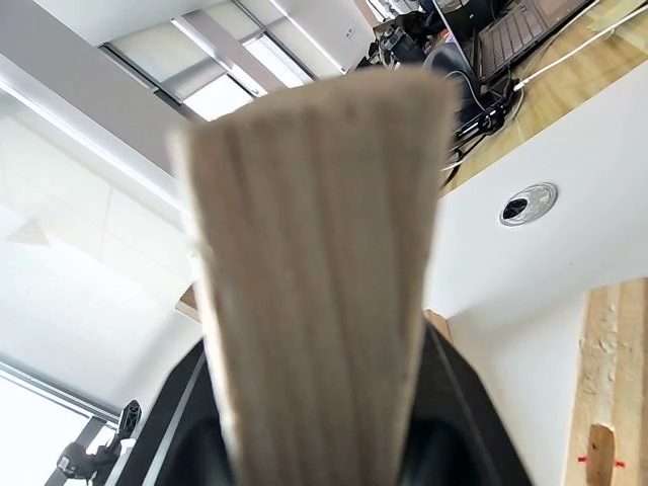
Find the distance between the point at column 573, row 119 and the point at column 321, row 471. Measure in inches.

It comes to 17.9 inches.

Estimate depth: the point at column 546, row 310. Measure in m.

Maybe 0.246 meters.

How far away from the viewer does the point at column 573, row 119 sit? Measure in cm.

The depth is 35.1 centimeters.

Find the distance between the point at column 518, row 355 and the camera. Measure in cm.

It's roughly 24.1 centimeters from the lens.

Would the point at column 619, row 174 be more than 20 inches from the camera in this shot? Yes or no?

no

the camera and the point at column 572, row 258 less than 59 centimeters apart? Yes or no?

yes

